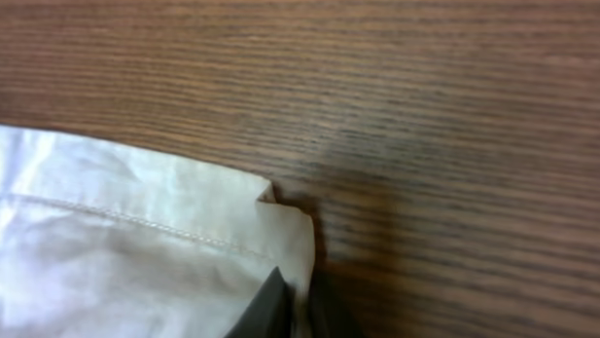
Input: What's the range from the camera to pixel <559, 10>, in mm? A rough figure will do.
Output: 107
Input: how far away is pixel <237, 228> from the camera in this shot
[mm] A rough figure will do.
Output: 108
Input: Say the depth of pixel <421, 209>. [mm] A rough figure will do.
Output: 103
